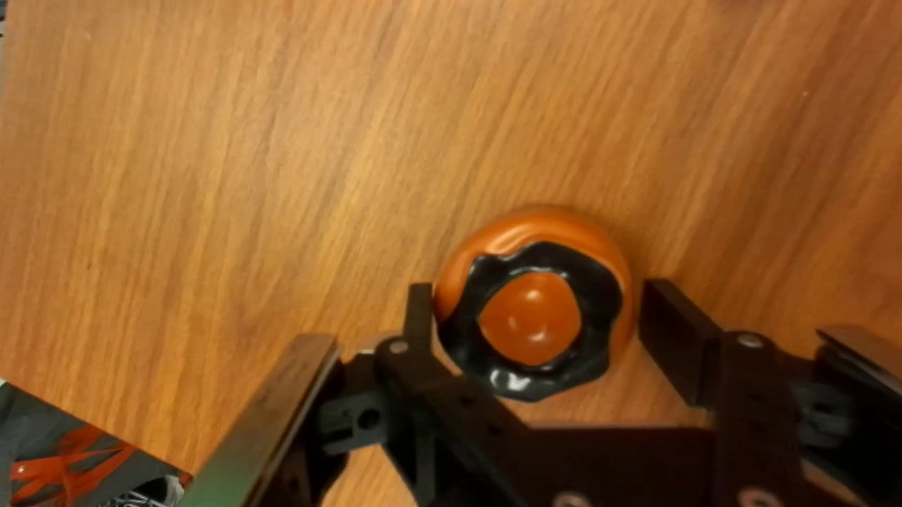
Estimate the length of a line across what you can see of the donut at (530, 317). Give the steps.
Real span ≈ 5.4 cm
Opposite edges: (501, 217), (565, 388)
Span in the image = √((565 - 501)² + (388 - 217)²) = 183 px
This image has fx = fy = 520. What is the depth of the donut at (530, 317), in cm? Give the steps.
Depth = focal length × real span / span in the image = 520 × 5.4 / 183 = 15.3 cm
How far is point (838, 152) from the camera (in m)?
0.150
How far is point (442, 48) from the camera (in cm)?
16.5
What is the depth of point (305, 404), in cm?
10.1
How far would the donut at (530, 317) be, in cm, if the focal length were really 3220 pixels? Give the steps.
Depth = focal length × real span / span in the image = 3220 × 5.4 / 183 = 95.0 cm
